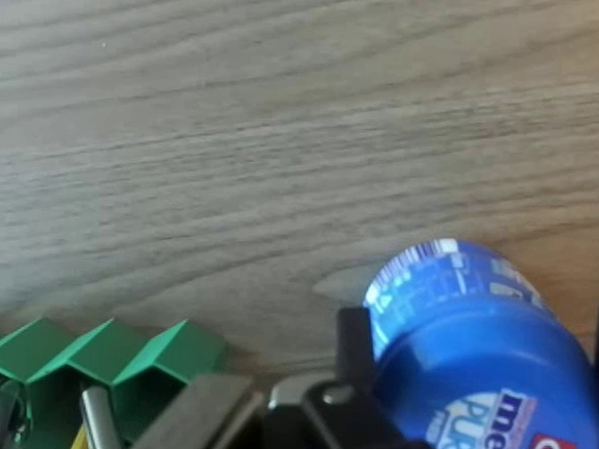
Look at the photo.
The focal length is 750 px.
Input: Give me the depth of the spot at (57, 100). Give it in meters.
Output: Close to 0.250 meters.
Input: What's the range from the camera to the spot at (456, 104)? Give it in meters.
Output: About 0.235 meters.
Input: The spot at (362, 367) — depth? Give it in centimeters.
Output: The spot at (362, 367) sits about 13.2 centimeters away.
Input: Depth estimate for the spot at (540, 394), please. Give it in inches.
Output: Approximately 5.9 inches.
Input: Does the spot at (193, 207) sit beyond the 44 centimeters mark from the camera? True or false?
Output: False
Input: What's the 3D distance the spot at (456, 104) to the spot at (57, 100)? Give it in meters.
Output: About 0.127 meters.
